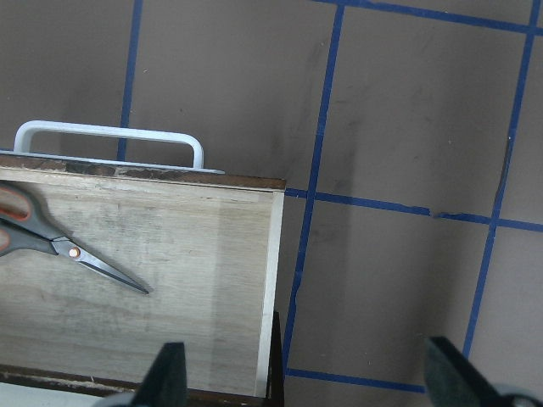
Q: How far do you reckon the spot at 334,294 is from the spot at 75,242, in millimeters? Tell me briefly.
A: Taking depth into account, the spot at 334,294 and the spot at 75,242 are 312 mm apart.
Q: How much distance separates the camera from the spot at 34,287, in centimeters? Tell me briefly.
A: The spot at 34,287 has a depth from the camera of 38.4 cm.
